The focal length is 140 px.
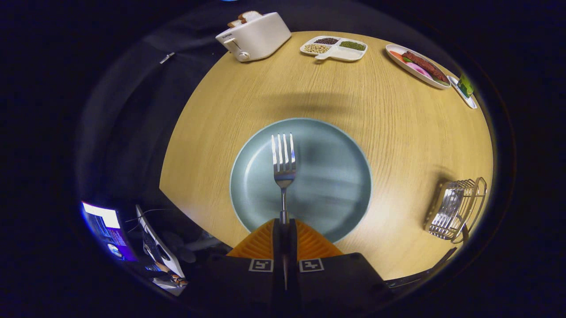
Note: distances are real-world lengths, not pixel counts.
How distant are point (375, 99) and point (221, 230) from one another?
406 millimetres

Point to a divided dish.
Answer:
(334, 47)

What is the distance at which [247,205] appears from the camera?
0.22 metres

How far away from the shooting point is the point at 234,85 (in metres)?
0.31

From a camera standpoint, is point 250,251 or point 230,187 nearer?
point 250,251

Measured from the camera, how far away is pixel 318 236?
0.10 meters

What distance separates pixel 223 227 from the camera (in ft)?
0.80

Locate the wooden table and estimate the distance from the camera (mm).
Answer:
(230, 115), 283 mm

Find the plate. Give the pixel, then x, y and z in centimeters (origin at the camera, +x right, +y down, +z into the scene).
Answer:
(341, 185), at (7.5, 3.2, 18.7)

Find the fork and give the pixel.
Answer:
[283, 166]

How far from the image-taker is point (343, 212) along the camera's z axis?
0.18 metres

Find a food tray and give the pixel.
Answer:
(417, 66)

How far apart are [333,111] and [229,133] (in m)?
0.20

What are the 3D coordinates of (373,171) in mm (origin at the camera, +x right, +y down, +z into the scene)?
(124, 10, 179)

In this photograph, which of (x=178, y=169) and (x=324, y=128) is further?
(x=178, y=169)

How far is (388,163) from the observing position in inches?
6.80

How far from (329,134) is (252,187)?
0.15 meters

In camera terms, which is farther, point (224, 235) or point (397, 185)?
point (224, 235)

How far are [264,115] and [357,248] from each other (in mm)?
302

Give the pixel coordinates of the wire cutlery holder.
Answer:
[456, 209]

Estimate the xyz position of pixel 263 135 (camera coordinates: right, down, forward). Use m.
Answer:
(-0.035, -0.052, 0.216)

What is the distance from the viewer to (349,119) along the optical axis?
203mm

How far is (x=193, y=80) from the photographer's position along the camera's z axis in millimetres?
601
